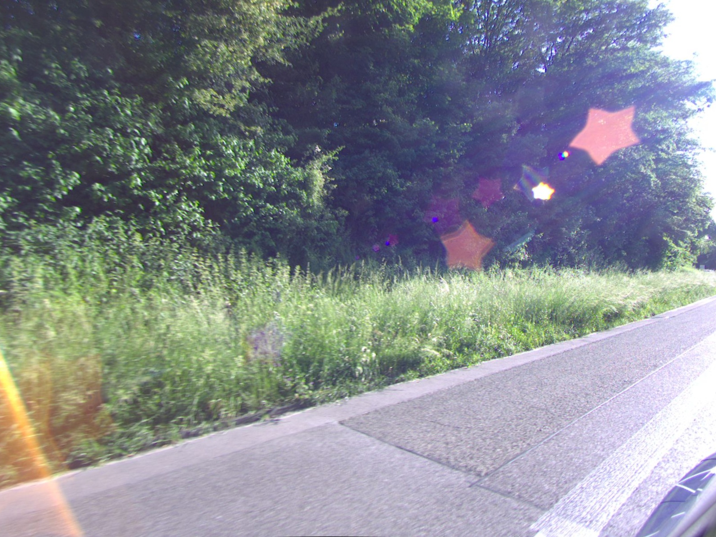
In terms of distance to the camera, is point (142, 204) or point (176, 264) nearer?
point (176, 264)

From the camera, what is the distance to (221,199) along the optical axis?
9.14 metres

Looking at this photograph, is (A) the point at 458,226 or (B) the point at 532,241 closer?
(A) the point at 458,226

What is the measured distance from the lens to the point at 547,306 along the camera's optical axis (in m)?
10.9

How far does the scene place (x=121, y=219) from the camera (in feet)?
24.4

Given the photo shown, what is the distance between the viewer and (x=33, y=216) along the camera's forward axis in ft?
21.2

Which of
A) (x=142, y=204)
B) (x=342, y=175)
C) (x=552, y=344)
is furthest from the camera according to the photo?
(x=342, y=175)

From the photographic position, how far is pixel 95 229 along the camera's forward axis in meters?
6.93

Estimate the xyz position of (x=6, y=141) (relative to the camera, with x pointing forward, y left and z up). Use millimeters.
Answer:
(6708, 5568, 1941)

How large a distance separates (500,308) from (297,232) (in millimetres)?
4765

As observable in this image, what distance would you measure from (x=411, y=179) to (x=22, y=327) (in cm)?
1160

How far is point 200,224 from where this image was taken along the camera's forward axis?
846cm

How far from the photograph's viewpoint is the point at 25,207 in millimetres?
6438

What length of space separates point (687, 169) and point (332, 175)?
31453 millimetres

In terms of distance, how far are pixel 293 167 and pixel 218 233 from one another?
2.69m

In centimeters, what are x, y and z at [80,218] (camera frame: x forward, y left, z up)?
(718, 465, 80)

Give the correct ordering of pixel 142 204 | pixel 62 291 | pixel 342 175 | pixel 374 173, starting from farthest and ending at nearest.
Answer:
pixel 374 173
pixel 342 175
pixel 142 204
pixel 62 291

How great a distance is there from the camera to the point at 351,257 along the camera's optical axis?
37.6 feet

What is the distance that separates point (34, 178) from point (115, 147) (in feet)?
4.21

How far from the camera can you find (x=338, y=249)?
11415mm

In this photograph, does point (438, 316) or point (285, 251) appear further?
point (285, 251)

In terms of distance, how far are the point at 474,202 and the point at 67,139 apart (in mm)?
11874

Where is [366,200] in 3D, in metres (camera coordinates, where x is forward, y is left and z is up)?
(12.47, -0.23, 1.84)
